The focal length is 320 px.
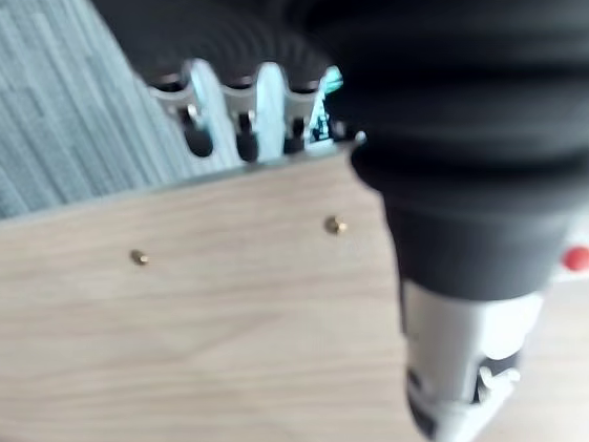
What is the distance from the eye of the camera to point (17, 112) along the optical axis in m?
0.74

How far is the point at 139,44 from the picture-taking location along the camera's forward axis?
81 millimetres

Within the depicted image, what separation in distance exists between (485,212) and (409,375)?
38mm

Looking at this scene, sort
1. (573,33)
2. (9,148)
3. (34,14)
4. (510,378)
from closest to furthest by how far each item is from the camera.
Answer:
(573,33), (510,378), (9,148), (34,14)

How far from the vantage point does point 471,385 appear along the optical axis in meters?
0.05

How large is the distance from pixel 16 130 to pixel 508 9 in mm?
975

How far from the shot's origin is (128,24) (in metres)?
0.07

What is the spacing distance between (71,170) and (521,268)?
1.04 m

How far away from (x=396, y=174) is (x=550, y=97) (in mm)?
21

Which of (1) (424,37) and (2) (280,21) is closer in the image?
(1) (424,37)

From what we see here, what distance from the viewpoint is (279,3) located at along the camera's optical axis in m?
0.06

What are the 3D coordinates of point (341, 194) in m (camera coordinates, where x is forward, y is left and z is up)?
(0.115, -0.017, 0.010)

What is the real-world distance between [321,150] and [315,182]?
1.1cm

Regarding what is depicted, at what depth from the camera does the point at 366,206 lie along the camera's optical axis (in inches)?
4.58

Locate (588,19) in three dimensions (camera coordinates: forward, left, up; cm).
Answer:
(3.9, -3.6, 2.5)

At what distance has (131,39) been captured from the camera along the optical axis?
80 mm

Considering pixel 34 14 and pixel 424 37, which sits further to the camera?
pixel 34 14

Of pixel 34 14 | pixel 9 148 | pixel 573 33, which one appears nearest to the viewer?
pixel 573 33

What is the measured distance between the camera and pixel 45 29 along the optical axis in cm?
84.3

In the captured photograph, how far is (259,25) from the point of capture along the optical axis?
0.07 metres

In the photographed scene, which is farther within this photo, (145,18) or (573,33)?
(145,18)

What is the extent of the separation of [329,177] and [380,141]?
0.06 meters

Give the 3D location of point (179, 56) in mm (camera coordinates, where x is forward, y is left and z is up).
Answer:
(85, 31, 44)
